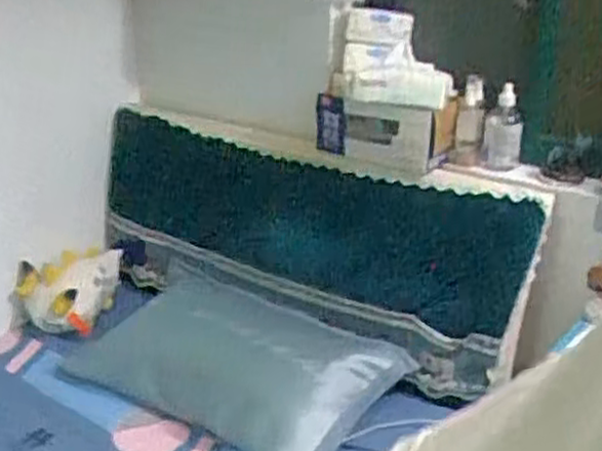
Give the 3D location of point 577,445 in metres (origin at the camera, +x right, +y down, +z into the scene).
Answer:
(0.099, 0.079, 0.293)

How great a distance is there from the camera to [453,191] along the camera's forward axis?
1.763 m

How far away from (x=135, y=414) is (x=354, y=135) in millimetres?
855

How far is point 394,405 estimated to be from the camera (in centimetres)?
178.2

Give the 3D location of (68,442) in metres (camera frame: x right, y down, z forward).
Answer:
(-0.564, 0.527, 1.859)

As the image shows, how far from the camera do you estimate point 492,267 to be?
1.800 meters

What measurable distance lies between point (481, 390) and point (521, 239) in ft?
1.150

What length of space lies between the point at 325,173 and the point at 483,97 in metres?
0.385

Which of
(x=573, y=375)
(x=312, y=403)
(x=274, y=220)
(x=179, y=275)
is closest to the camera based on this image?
(x=573, y=375)

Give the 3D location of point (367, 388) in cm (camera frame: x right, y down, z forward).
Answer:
(14.7, 36.4, 176.3)

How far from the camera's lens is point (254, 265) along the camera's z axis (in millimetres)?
2059

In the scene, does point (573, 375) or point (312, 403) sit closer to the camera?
point (573, 375)

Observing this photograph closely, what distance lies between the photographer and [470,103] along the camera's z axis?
1774 millimetres

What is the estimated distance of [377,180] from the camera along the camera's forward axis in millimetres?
1768

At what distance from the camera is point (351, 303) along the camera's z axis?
1905mm

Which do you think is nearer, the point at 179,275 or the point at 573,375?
the point at 573,375

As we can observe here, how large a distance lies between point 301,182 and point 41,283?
0.760 meters

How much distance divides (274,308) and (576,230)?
2.347 feet

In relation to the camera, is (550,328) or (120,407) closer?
(550,328)

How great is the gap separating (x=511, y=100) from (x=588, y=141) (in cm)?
18.8

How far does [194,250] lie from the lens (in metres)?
2.184

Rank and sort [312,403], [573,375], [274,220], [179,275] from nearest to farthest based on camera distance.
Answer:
[573,375] < [312,403] < [274,220] < [179,275]

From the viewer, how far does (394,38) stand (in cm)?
191.3
